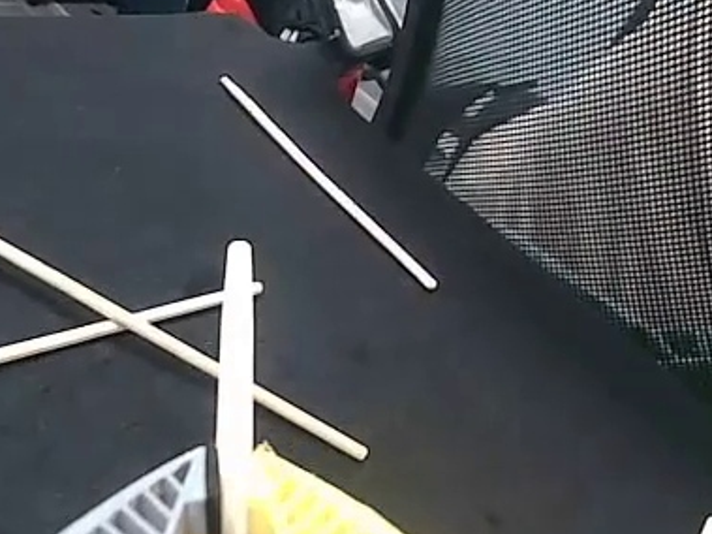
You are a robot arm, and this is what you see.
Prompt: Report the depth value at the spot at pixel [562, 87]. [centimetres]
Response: 57.0 cm

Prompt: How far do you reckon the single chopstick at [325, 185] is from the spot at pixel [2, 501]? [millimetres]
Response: 271 mm

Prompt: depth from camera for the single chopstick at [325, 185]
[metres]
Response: 0.485 m

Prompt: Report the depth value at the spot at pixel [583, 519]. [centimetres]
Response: 37.3 cm

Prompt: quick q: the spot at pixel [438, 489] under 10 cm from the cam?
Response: no

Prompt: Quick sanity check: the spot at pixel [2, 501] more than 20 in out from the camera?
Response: no

